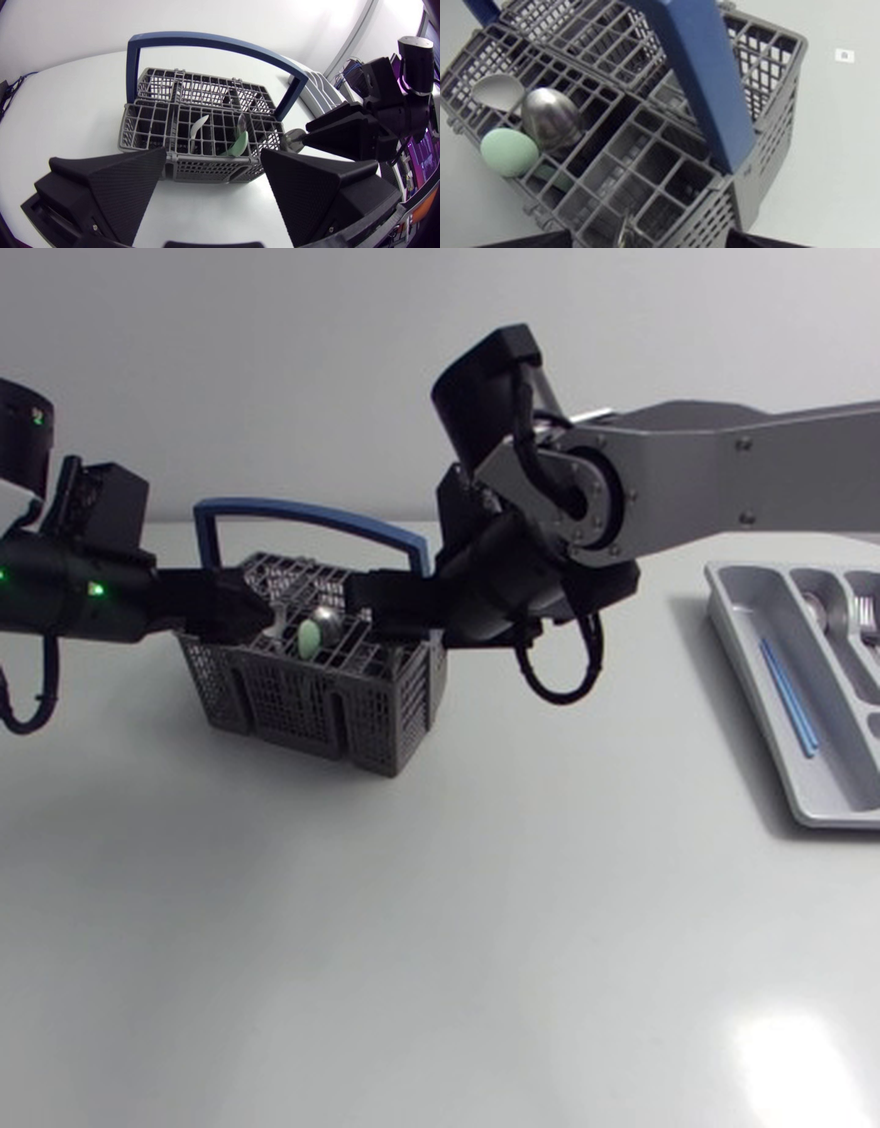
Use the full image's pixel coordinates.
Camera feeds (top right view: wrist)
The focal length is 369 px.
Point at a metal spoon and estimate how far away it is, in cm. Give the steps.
Location: (549, 114)
Edge pixels: (528, 92), (571, 145)
Apparent span = √((571 − 528)² + (145 − 92)²) = 68 px
Real span ≈ 3.3 cm
Distance = focal length × real span / apparent span = 369 × 3.3 / 68 = 17.9 cm
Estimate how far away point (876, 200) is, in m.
0.233
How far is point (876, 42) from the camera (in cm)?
29.1
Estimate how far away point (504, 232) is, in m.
0.309
